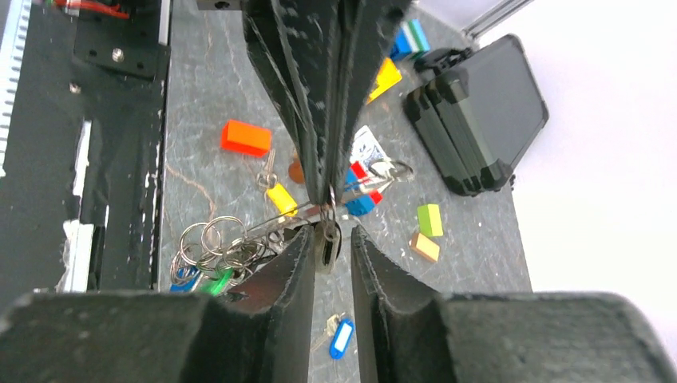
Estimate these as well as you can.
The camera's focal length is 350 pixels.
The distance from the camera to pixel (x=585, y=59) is 69.8 centimetres.
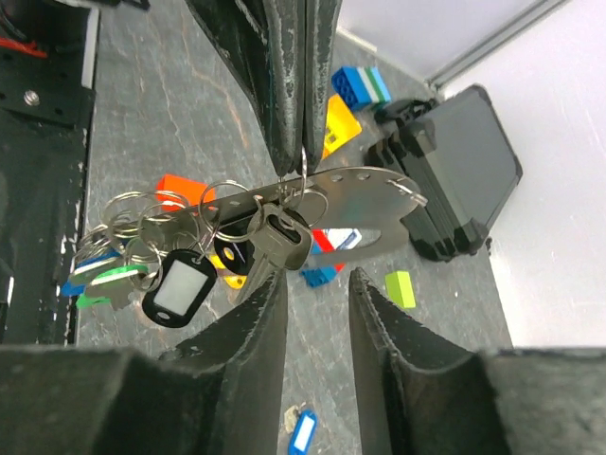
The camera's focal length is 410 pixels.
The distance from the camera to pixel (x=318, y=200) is 14.1 centimetres.
